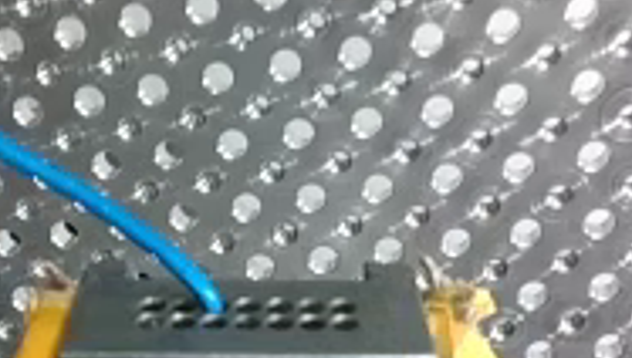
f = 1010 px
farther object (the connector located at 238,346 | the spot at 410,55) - the spot at 410,55
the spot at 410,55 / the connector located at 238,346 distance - 19.5 cm
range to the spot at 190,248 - 31.8 cm
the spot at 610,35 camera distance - 29.2 cm
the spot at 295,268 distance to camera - 32.0 cm
